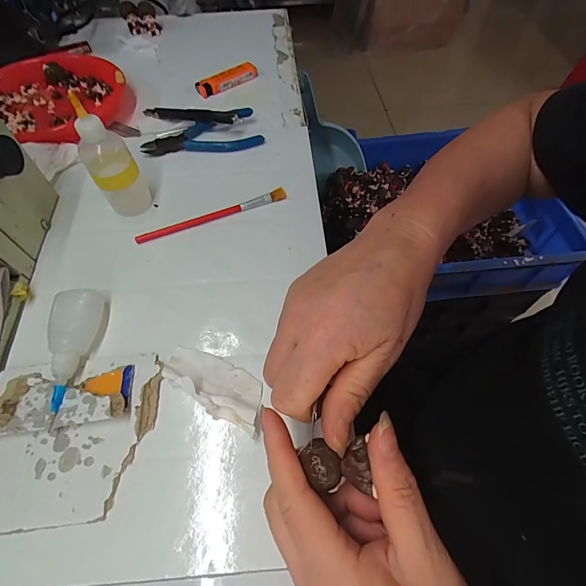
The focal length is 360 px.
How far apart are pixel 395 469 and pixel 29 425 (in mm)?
234

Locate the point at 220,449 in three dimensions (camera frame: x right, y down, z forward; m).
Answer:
(-0.048, 0.104, 0.238)

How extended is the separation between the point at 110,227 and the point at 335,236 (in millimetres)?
497

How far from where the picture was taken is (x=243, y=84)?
45.0 centimetres

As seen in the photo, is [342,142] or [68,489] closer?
[68,489]

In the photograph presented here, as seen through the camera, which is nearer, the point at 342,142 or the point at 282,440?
the point at 282,440

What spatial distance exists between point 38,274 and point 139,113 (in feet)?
0.763

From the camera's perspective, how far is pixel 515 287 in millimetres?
731

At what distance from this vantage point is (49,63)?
17.25 inches

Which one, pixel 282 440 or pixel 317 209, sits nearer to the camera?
pixel 282 440

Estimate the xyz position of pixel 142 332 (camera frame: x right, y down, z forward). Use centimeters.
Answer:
(-11.8, 3.1, 28.1)

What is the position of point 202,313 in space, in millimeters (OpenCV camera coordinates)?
(-73, 16, 289)

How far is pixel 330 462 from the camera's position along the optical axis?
0.574 feet

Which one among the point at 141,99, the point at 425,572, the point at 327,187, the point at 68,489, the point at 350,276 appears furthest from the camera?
the point at 327,187

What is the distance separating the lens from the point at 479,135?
270 millimetres

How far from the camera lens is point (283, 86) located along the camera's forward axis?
0.451m

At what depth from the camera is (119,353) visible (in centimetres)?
27.2

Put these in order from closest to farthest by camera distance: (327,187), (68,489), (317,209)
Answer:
(68,489) < (317,209) < (327,187)

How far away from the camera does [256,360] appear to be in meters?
0.269

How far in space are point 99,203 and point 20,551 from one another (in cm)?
27.2

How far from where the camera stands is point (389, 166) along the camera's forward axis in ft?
2.898

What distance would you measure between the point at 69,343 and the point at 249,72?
0.386 metres

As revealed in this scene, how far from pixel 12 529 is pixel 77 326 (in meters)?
0.127
